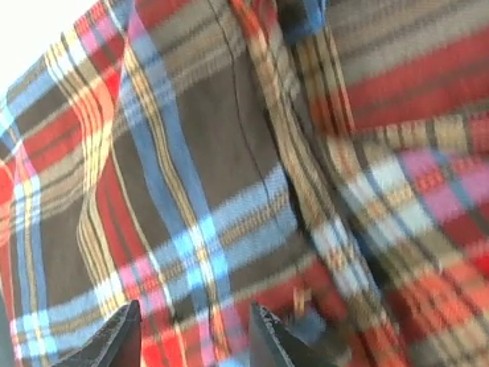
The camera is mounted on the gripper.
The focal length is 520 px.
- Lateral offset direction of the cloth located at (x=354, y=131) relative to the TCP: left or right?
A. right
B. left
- A
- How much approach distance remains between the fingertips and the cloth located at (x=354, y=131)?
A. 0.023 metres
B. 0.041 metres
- B
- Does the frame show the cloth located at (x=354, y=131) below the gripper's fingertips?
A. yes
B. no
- B
